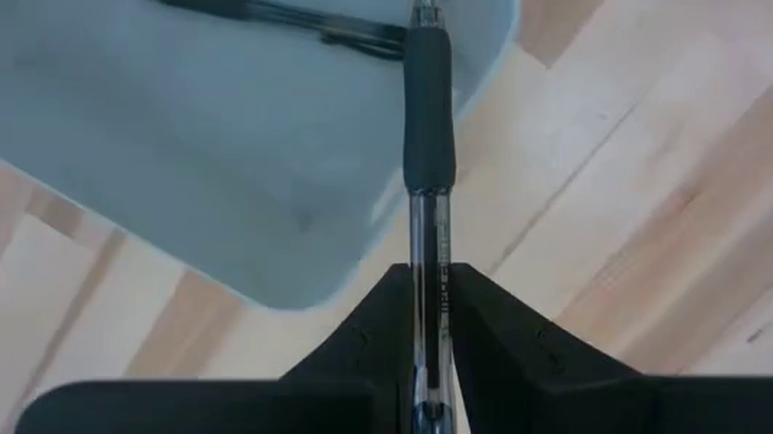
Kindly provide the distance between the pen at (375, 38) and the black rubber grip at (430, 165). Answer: Just about 12.8 centimeters.
